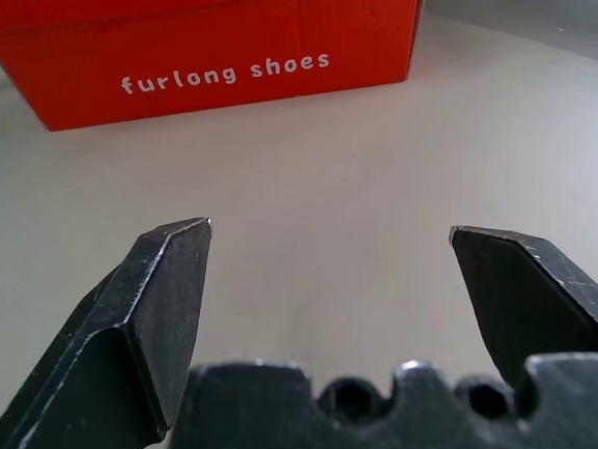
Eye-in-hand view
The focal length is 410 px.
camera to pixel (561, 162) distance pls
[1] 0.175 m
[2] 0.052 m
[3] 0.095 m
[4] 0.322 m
[1]
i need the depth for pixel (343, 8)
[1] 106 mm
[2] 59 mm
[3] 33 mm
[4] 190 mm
[4]
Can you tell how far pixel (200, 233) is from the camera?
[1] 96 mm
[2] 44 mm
[1]
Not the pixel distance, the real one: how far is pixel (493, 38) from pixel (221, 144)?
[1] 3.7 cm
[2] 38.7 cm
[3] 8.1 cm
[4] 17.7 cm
[4]
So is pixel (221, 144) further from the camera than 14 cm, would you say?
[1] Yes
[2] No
[1]
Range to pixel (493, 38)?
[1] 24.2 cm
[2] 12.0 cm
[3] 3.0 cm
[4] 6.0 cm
[1]
